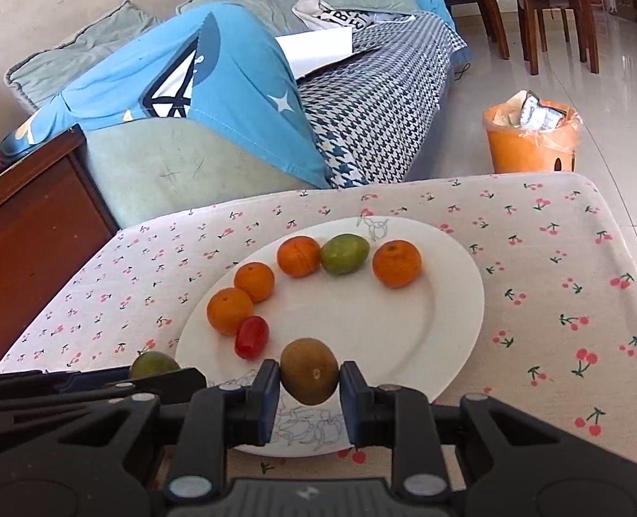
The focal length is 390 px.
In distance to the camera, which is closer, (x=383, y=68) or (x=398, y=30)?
(x=383, y=68)

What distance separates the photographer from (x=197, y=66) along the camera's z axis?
35.2 cm

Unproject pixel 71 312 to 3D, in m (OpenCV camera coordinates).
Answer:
(-0.276, 0.058, 0.382)

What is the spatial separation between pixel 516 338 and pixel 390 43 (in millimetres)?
1025

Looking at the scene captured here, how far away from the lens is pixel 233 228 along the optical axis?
1.371 ft

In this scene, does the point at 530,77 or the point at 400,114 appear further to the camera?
the point at 530,77

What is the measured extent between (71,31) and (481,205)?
105.4 centimetres

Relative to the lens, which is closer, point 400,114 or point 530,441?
point 530,441

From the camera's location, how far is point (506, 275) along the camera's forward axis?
0.24 metres

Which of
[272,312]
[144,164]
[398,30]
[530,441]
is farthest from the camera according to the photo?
[398,30]

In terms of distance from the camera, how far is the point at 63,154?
0.44 metres

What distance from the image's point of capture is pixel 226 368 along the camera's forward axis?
0.24 meters

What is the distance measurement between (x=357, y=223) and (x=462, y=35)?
315.0 cm

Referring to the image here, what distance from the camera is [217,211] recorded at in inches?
17.79

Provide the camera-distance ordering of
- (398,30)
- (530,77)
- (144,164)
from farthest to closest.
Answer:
(530,77), (398,30), (144,164)

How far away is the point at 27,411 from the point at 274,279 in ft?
0.74

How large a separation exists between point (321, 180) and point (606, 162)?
3.072 ft

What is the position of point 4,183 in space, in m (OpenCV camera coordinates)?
(-0.374, -0.096, 0.361)

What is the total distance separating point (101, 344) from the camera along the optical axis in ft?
1.04

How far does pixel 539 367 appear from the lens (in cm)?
17.9

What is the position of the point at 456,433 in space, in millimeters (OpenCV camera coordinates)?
(33, 41, 83)

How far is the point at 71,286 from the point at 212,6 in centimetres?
36.7

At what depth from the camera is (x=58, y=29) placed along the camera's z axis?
0.73 meters
